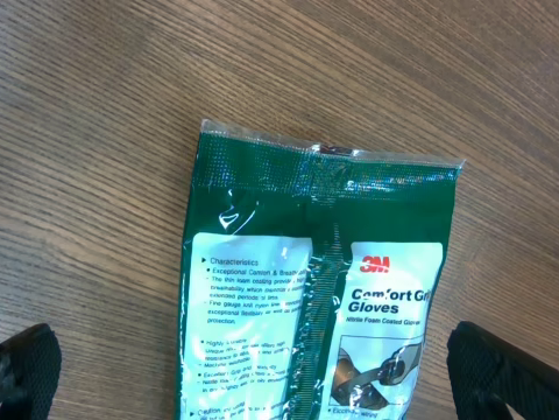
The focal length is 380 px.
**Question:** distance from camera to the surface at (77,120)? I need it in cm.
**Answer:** 13.9

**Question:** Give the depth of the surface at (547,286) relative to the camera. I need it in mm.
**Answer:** 243

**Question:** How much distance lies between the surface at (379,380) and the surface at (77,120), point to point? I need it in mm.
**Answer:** 182

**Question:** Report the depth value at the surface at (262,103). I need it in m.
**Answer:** 0.163

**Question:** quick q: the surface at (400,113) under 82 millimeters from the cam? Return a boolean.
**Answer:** false

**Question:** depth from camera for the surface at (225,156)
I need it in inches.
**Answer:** 5.9

